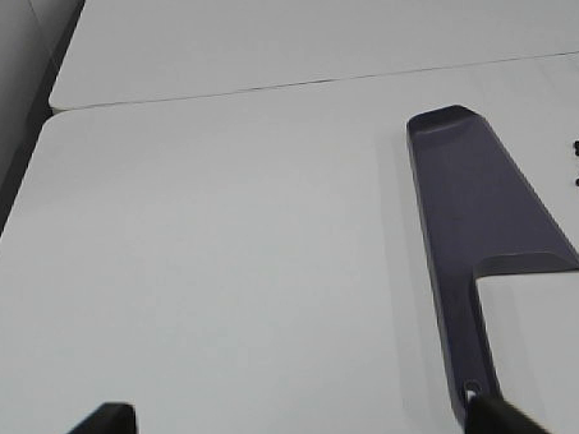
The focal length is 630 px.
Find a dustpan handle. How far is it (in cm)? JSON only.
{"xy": [468, 358], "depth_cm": 43.4}
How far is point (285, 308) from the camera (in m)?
0.477
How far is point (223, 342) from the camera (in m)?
0.461
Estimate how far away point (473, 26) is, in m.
0.741
